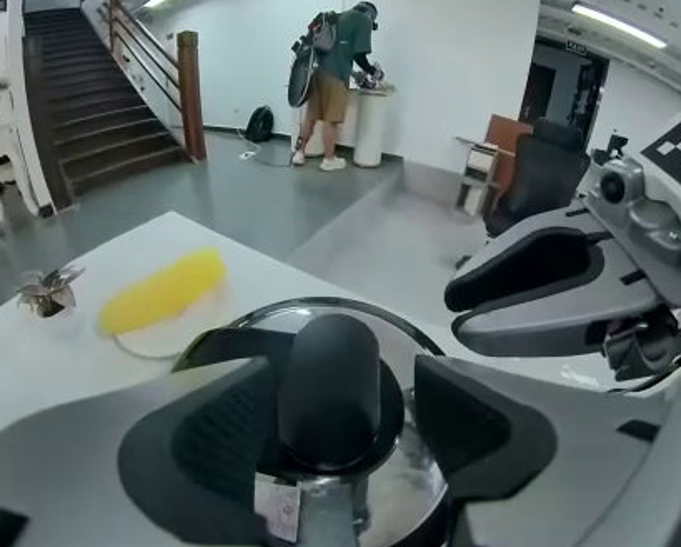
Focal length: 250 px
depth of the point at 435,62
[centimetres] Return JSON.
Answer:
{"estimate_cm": 181.9}
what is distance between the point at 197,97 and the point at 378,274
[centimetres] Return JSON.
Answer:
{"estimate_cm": 232.8}
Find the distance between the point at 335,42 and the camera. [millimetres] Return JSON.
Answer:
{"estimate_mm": 1489}
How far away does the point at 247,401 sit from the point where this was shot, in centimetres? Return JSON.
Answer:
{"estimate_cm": 7.8}
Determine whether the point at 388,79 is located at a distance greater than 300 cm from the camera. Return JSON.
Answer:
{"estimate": false}
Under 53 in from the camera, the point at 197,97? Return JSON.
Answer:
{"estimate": false}
